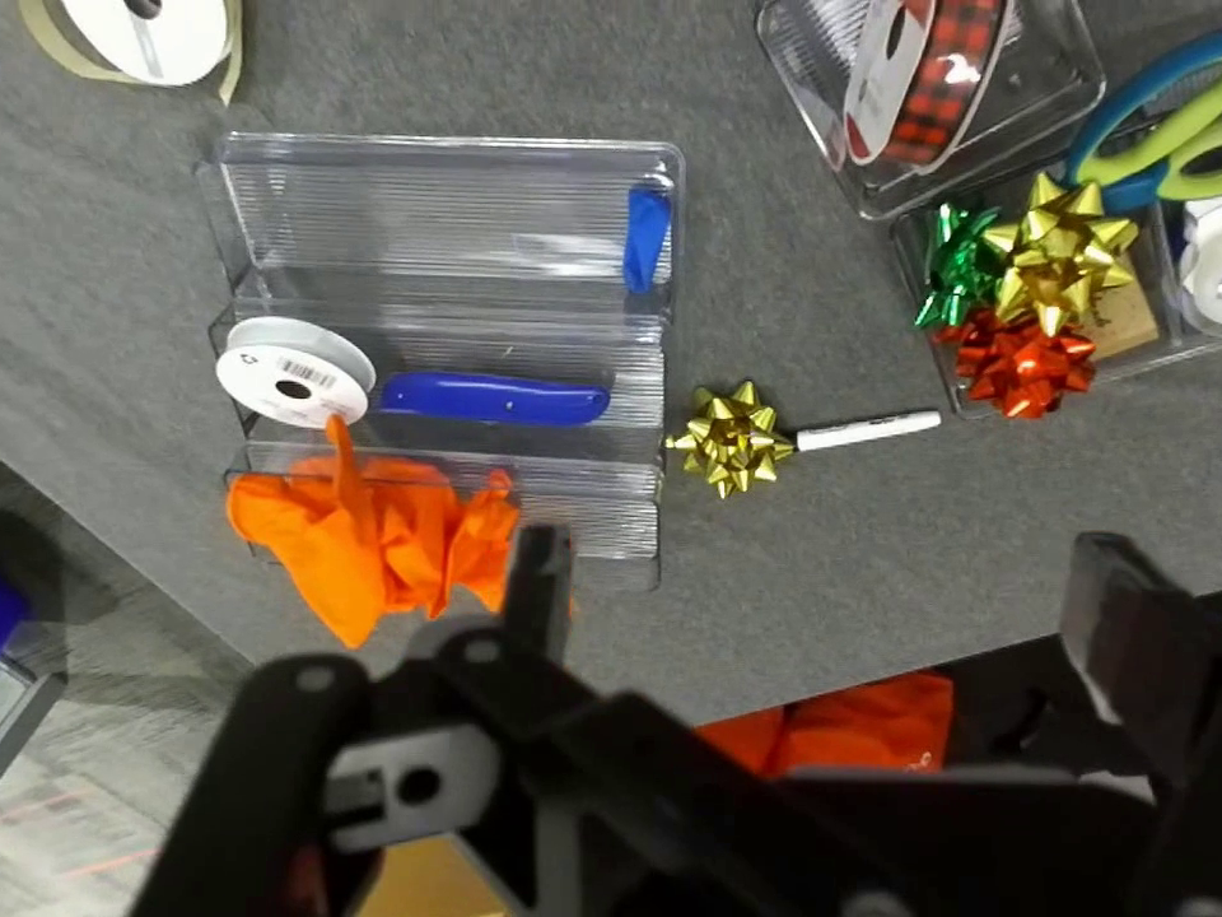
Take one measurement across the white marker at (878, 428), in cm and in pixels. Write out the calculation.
True span: about 8.8 cm
Edge pixels: (796, 442), (941, 418)
Span in the image = sqrt((941 - 796)^2 + (442 - 418)^2) = 147 px
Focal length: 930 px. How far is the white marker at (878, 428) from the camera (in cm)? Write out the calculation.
Depth = focal length * true span / span in the image = 930 * 8.8 / 147 = 55.7 cm
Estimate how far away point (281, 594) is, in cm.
75.9
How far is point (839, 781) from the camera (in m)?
0.10
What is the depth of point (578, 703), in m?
0.10
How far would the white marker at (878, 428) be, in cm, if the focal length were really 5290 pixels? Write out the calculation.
Depth = focal length * true span / span in the image = 5290 * 8.8 / 147 = 316.7 cm
